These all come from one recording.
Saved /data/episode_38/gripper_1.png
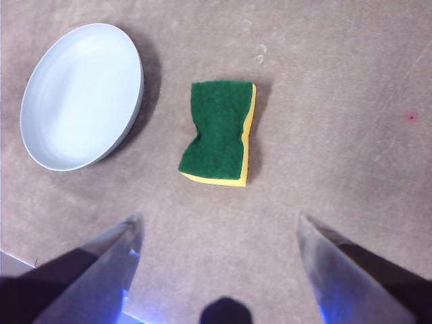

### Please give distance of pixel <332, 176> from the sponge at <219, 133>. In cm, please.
11.3

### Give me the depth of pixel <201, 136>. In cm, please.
31.8

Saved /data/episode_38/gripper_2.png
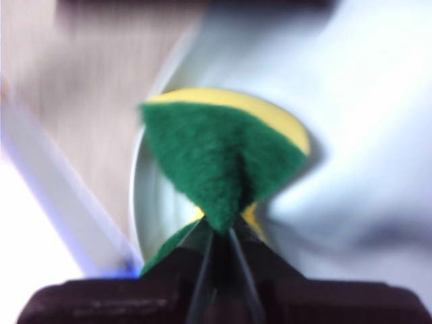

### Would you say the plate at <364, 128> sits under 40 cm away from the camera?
yes

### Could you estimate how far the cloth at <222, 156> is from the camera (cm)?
16.8

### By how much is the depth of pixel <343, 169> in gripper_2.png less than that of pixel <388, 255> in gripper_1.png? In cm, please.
3.9

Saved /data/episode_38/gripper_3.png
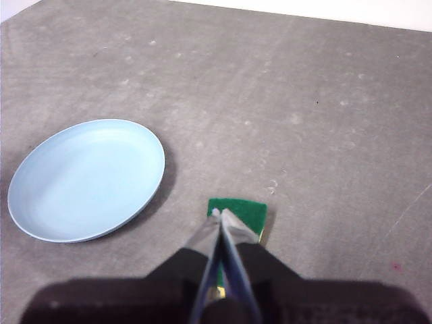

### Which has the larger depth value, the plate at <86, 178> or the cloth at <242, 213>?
plate

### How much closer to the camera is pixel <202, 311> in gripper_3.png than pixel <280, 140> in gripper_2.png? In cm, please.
11.4

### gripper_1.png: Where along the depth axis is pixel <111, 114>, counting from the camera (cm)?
39.3

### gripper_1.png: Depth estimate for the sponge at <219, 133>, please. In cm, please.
29.8

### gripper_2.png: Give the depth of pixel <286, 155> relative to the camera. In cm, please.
19.9

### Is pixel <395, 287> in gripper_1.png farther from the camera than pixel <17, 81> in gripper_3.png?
no

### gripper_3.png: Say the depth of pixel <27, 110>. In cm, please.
53.8

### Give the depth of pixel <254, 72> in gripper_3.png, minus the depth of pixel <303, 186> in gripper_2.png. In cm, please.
34.8

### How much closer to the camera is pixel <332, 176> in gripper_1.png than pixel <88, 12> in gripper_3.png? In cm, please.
50.7

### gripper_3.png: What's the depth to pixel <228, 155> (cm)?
44.0

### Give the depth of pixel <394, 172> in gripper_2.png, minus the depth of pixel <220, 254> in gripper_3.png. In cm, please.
8.6

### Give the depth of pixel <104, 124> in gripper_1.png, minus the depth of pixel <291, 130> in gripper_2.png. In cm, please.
17.9

